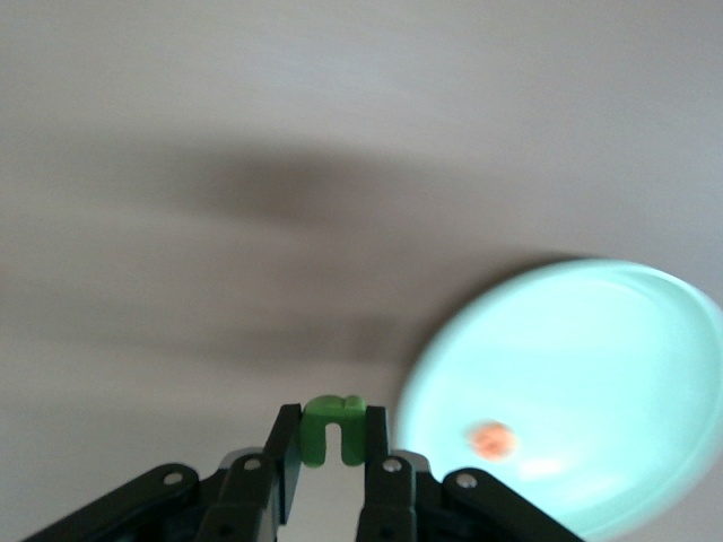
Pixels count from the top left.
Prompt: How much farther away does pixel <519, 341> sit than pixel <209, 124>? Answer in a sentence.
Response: The distance from the camera to pixel <519, 341> minus the distance to pixel <209, 124> comes out to 4.8 centimeters.

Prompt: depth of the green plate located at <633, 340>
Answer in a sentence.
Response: The green plate located at <633, 340> lies at roughly 26.4 centimeters from the camera.

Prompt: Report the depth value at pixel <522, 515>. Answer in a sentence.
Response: Pixel <522, 515> is at a depth of 9.7 centimeters.

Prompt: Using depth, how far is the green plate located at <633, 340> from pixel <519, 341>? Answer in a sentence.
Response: The vector from the green plate located at <633, 340> to pixel <519, 341> has a length of 7.3 centimeters.

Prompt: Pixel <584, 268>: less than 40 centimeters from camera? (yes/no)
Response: Yes

